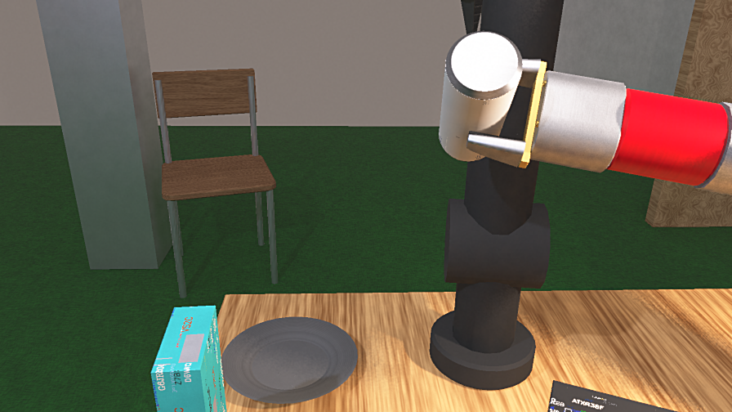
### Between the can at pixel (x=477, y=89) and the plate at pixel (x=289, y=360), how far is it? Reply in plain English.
About 45.3 centimetres.

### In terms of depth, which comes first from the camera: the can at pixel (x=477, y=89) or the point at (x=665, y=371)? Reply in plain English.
Looks like the can at pixel (x=477, y=89).

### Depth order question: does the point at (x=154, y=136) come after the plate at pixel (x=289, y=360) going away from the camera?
yes

